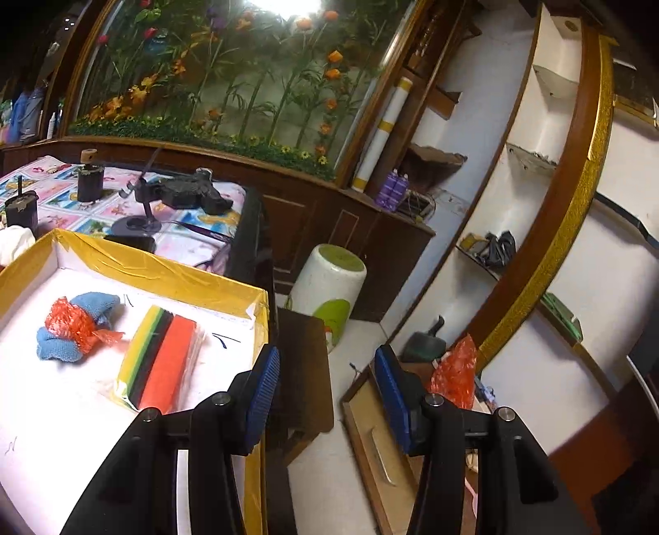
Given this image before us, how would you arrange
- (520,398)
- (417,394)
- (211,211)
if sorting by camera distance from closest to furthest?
(417,394) < (211,211) < (520,398)

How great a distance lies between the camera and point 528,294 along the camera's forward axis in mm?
715

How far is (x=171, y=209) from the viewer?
375mm

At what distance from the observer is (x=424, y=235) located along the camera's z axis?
1.40 meters

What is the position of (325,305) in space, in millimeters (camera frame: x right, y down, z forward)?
(1, 99, 1151)

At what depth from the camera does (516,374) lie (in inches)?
28.86

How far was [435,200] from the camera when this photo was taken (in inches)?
56.10

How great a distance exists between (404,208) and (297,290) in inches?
30.33

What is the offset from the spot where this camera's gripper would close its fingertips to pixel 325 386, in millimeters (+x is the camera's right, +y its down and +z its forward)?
(0, 207, 442)

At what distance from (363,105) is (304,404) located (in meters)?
1.42

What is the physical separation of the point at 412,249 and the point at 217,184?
1197mm

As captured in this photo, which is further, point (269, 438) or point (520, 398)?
point (520, 398)

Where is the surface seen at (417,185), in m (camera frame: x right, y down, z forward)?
(0.555, -0.597, 1.374)

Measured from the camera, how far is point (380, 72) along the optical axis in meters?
1.00

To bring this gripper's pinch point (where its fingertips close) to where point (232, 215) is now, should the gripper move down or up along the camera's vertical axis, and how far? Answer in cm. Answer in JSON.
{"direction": "up", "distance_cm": 16.2}

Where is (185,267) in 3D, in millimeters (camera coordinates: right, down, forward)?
(-108, -13, 175)

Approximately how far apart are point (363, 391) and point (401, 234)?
88.0cm

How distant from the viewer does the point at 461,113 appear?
123.1cm

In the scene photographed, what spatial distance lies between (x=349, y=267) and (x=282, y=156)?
692 millimetres

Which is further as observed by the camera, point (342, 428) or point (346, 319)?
point (346, 319)

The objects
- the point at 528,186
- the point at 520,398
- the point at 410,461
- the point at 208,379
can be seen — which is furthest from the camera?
the point at 528,186

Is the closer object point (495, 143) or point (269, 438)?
point (269, 438)

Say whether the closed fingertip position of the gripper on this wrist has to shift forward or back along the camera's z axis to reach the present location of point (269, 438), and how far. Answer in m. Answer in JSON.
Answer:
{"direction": "forward", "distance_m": 0.028}

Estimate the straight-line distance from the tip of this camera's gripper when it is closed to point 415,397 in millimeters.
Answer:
60

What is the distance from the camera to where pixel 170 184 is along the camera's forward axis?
387mm

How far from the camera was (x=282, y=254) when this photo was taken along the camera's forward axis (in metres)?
1.47

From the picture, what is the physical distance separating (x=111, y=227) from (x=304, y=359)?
0.51 m
